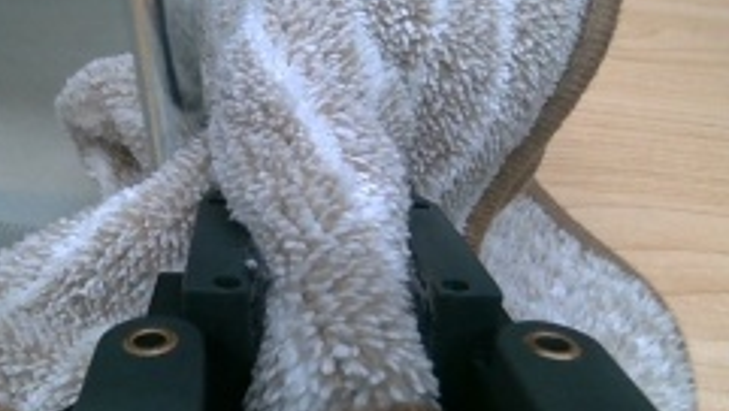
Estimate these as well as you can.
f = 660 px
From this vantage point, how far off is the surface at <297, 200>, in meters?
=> Approx. 0.092 meters.
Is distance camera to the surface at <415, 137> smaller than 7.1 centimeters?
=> Nope.
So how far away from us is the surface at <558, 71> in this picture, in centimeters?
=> Approx. 13.2 centimeters.
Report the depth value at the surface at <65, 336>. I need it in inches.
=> Approx. 3.6 inches.
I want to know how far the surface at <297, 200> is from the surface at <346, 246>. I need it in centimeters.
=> Approx. 1.0 centimeters.
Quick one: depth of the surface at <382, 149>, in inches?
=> Approx. 3.9 inches.
